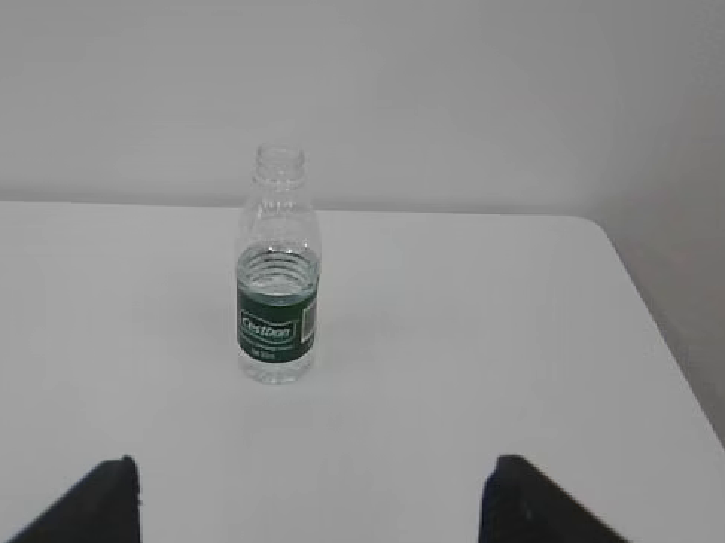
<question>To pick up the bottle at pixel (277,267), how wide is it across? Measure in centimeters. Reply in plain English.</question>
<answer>Maybe 5.7 centimeters.</answer>
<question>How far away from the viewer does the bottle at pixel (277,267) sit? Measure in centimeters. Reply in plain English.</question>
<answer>48.2 centimeters from the camera.</answer>
